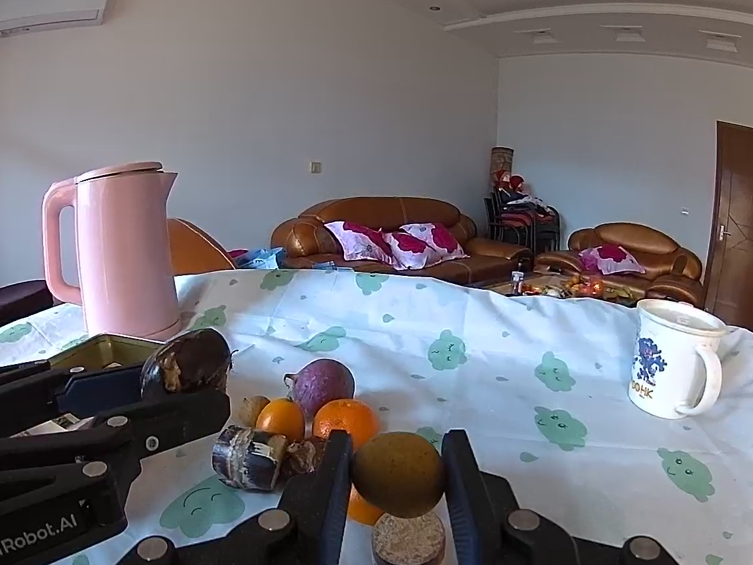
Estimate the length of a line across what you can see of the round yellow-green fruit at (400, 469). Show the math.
Real size: about 2.3 cm
Edge pixels: (379, 508), (420, 435)
Apparent size = sqrt((420 - 379)^2 + (508 - 435)^2) = 84 px
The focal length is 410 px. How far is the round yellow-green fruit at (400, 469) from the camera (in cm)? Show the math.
Depth = focal length * real size / apparent size = 410 * 2.3 / 84 = 11.2 cm
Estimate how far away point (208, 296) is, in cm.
54.4
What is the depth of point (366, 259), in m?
2.518
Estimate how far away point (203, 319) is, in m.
0.517
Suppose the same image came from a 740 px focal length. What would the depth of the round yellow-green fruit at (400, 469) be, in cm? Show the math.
Depth = focal length * real size / apparent size = 740 * 2.3 / 84 = 20.3 cm
